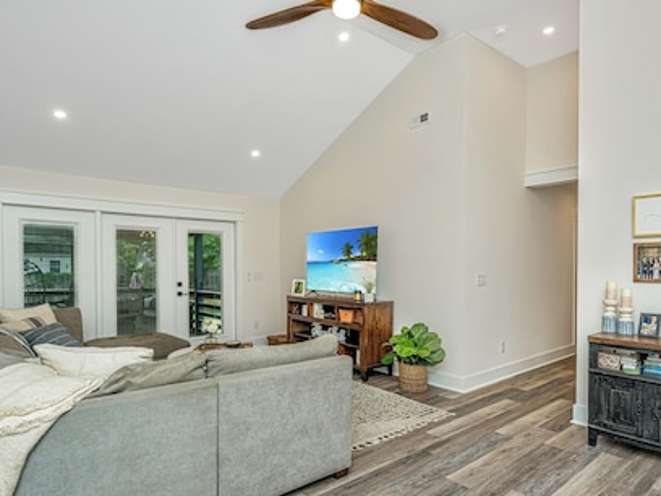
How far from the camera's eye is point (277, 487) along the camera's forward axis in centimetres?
224

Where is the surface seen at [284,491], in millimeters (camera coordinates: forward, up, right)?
(2266, -1318, -241)

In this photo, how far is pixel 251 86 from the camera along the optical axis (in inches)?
186

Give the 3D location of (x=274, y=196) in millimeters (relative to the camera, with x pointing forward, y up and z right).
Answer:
(6889, 775, -840)

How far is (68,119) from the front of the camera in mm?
4589

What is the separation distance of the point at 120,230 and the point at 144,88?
2041 millimetres

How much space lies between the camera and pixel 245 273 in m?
6.58

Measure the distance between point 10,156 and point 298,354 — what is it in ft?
14.0

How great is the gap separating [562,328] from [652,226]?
277cm

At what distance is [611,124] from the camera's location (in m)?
3.19

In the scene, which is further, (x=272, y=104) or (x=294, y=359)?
(x=272, y=104)

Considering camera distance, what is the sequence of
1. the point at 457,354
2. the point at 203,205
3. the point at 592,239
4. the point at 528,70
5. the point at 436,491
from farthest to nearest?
1. the point at 203,205
2. the point at 528,70
3. the point at 457,354
4. the point at 592,239
5. the point at 436,491

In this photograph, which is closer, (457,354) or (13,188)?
(457,354)

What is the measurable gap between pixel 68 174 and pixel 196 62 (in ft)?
7.25

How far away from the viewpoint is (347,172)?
18.4 feet

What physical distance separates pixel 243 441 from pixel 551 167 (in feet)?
13.8

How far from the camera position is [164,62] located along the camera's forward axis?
4.24 m

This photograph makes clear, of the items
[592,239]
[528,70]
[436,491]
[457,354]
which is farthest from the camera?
[528,70]

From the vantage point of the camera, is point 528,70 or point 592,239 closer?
point 592,239

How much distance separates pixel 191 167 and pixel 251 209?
121cm

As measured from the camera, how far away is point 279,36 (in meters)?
4.22

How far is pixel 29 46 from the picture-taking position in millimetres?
3828

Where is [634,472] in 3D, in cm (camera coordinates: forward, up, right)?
(246, -141, 190)
